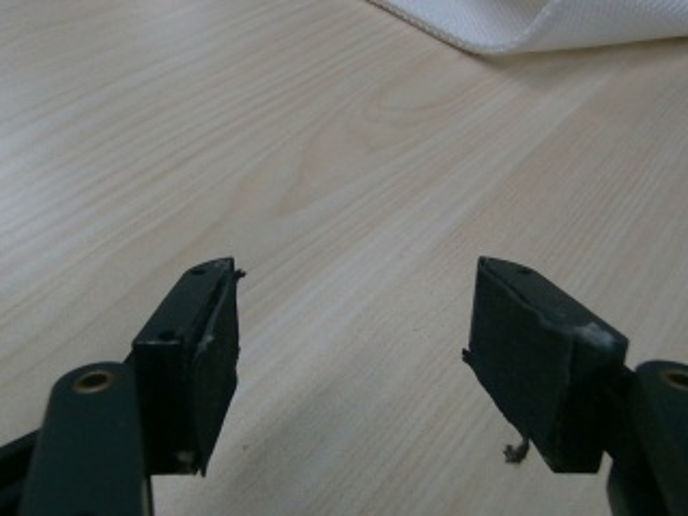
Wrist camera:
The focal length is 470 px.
the spot at column 452, row 377 depth ... 149 mm
distance between the spot at column 635, row 166 and the spot at column 175, row 54 ... 234 mm
the spot at column 489, row 448 camera distance ... 137 mm
which nearer the spot at column 175, row 54 or the spot at column 398, row 478 ... the spot at column 398, row 478
camera proximity the spot at column 635, row 166 vs the spot at column 497, row 433 ... the spot at column 497, row 433
